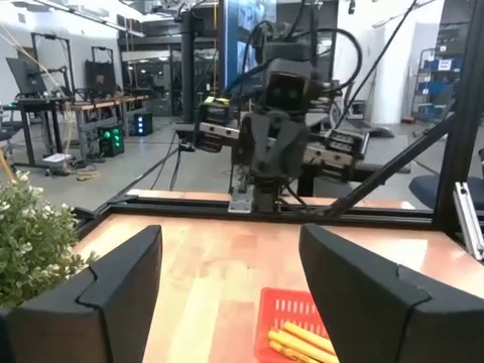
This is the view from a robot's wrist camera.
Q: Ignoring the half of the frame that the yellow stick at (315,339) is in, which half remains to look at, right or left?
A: left
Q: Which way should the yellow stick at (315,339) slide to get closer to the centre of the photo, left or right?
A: left
